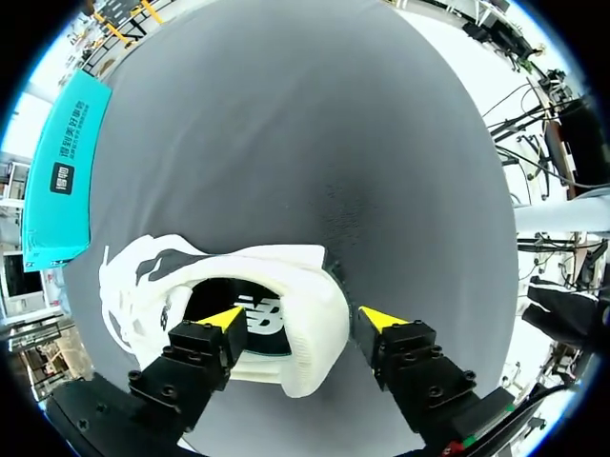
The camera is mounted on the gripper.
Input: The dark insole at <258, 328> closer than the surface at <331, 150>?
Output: Yep
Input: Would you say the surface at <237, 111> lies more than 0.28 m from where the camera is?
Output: Nope
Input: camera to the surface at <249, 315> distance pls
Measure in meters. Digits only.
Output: 0.140
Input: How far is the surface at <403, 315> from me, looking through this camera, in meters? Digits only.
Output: 0.176
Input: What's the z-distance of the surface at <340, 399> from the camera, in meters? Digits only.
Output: 0.178
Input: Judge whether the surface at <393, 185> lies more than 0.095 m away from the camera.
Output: Yep
